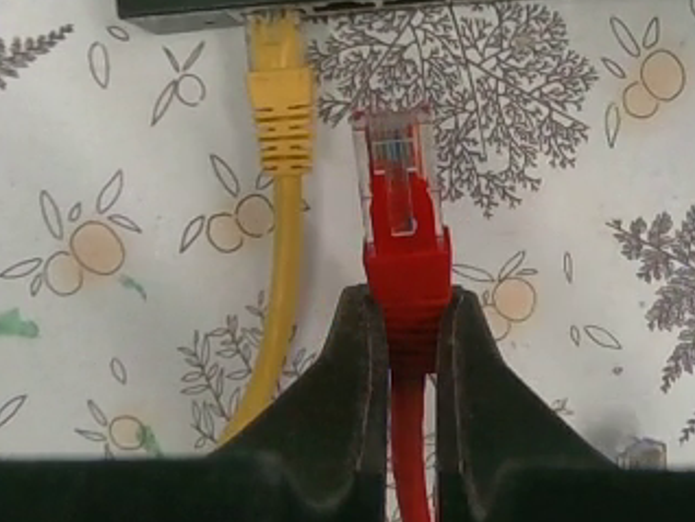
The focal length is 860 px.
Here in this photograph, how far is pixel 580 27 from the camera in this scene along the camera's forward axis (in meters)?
0.183

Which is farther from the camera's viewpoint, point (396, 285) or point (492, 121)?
point (492, 121)

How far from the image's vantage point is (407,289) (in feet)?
0.430

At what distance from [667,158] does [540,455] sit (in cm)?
12.5

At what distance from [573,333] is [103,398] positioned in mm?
108

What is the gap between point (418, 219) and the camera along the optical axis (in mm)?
126

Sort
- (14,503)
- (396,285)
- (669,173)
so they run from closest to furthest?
(14,503), (396,285), (669,173)

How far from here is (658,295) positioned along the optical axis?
19.0 cm

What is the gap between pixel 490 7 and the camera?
184 mm

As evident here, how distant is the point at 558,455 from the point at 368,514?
25mm

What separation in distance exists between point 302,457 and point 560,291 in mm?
123

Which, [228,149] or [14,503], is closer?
[14,503]

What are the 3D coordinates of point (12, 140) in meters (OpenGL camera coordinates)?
(-0.075, 0.027, -0.198)

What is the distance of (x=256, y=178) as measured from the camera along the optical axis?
194 mm

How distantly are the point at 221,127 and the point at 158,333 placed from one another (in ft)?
0.160

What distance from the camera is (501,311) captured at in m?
0.193

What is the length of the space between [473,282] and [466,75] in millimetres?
46

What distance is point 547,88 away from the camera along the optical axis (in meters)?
0.185

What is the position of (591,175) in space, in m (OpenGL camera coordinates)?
(0.055, 0.019, -0.187)

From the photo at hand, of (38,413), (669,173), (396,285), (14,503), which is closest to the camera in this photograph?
(14,503)

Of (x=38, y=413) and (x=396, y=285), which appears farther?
(x=38, y=413)

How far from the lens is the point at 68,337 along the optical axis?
0.203 metres

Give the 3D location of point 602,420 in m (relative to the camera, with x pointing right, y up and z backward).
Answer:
(0.058, -0.036, -0.195)
